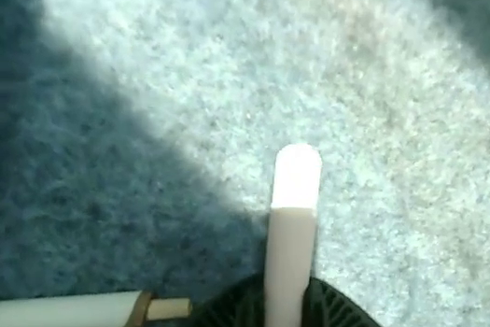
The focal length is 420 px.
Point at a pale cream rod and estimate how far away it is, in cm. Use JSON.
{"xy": [295, 201], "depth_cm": 10.7}
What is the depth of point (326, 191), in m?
0.110
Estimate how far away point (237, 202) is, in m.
0.111
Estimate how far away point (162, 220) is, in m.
0.112
